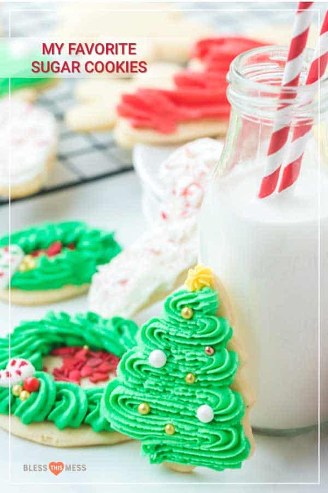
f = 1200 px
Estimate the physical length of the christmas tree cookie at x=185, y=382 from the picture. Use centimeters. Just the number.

9.4

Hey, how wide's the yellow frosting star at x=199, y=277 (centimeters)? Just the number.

1.4

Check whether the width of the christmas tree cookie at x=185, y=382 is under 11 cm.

Yes

